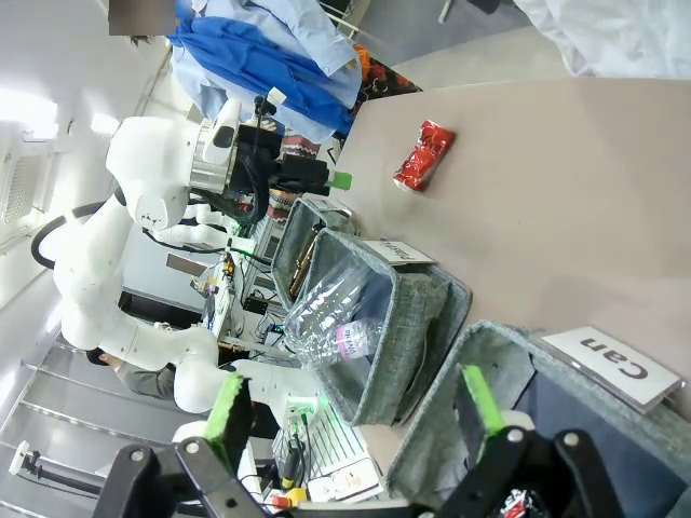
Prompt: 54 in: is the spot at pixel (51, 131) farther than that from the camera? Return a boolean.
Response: true

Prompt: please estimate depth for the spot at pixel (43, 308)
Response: approx. 140.9 in

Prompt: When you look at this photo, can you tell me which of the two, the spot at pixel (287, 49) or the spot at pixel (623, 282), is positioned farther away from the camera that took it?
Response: the spot at pixel (287, 49)

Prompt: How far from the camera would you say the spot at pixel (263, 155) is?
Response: approx. 20.0 in

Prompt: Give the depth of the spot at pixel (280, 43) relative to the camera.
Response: approx. 39.9 in

